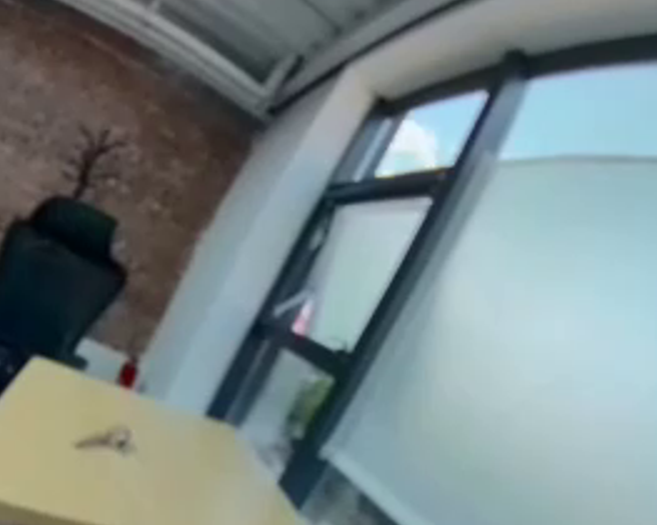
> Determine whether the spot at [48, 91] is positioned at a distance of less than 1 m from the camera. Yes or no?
No.
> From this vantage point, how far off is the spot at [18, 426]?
0.45 m.
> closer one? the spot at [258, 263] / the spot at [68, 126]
The spot at [258, 263].
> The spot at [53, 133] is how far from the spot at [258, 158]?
1.53 m.
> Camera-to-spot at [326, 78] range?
2.66 m.
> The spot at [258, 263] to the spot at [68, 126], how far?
1.90 m.
